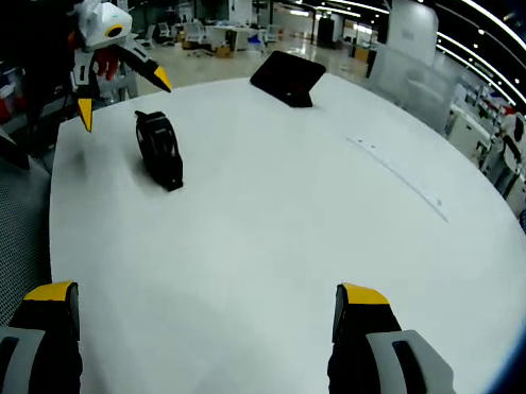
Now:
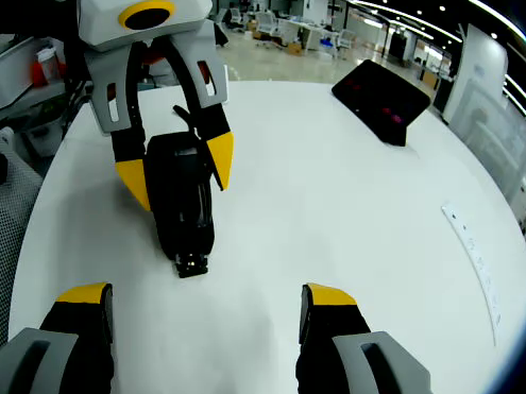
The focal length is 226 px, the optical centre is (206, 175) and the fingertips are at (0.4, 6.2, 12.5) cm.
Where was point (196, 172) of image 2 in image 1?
[165, 126]
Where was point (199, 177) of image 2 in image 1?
[168, 128]
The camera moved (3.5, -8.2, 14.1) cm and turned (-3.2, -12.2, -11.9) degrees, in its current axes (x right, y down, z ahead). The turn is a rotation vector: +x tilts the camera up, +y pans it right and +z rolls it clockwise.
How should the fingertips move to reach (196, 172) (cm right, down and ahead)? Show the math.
Match in image 1: (165, 126)
Lens distortion: small
With the camera's turn undone = (165, 126) rotated by (3.2, 12.2, 11.9) degrees = (225, 111)
Parallax in y = 111 − 172 = -61 px
Pixels from centre = 111 − 175 = -64 px
Depth = (focal length × move down − pixels from centre × move ahead) / parallax = (226 × (-8.2) − (-64) × 14.1) / (-61) = (-1853.2 − (-902.4)) / (-61) = -950.8 / (-61) = 15.6 cm
Right of the camera = (x − centre x) × depth / focal length = (196 − 206) × 15.6 / 226 = -0.7 cm
Down from the camera = (y − centre y) × depth / focal length = (172 − 175) × 15.6 / 226 = -0.2 cm
Offset = (right, down, depth) − fingertips = (-0.7, -0.2, 15.6) − (0.4, 6.2, 12.5) = (-1.1, -6.4, 3.1) cm
Would the fingertips close on that exact spot? no
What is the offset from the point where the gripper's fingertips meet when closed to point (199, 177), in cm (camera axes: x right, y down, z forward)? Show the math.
Match in image 1: (168, 128)
Lens distortion: small
With the camera's turn undone = (168, 128) rotated by (3.2, 12.2, 11.9) degrees = (228, 113)
Parallax in y = 113 − 177 = -64 px
Pixels from centre = 113 − 175 = -62 px
Depth = (focal length × move down − pixels from centre × move ahead) / parallax = (226 × (-8.2) − (-62) × 14.1) / (-64) = (-1853.2 − (-874.2)) / (-64) = -979 / (-64) = 15.3 cm
Right of the camera = (x − centre x) × depth / focal length = (199 − 206) × 15.3 / 226 = -0.5 cm
Down from the camera = (y − centre y) × depth / focal length = (177 − 175) × 15.3 / 226 = 0.1 cm
Offset = (right, down, depth) − fingertips = (-0.5, 0.1, 15.3) − (0.4, 6.2, 12.5) = (-0.9, -6.1, 2.8) cm
Would the fingertips close on that exact spot? no
